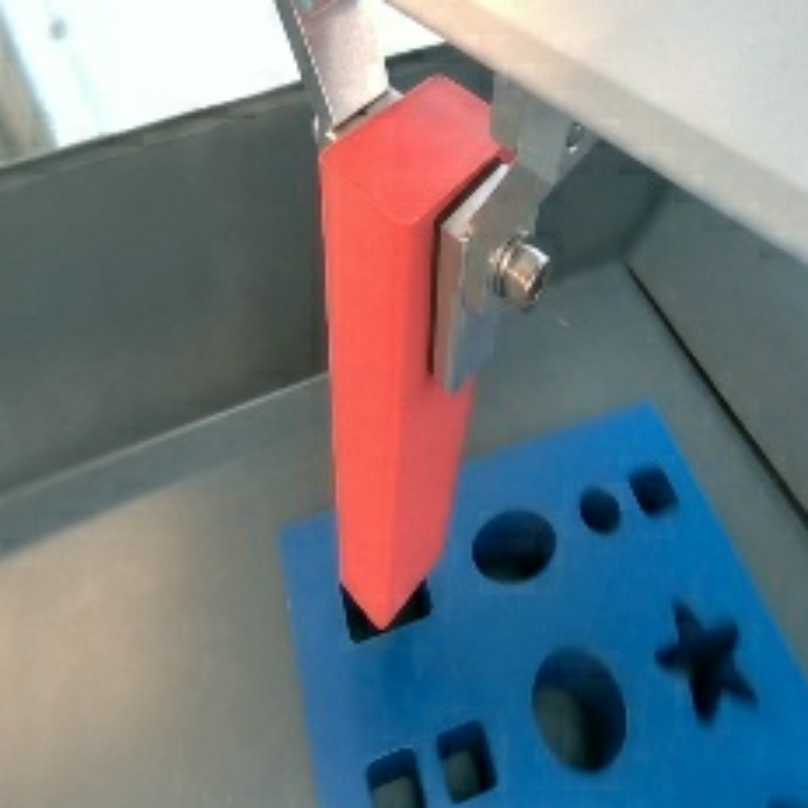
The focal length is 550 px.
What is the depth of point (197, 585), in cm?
33.2
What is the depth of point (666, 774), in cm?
23.5
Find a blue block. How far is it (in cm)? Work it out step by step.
Location: (613, 599)
Opposite edges: (304, 709), (777, 633)
Apparent span = sqrt((777 - 304)**2 + (709 - 633)**2) = 479 px
Physical span ~ 22.8 cm
Depth = focal length * physical span / apparent span = 550 * 22.8 / 479 = 26.2 cm
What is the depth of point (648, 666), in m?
0.256
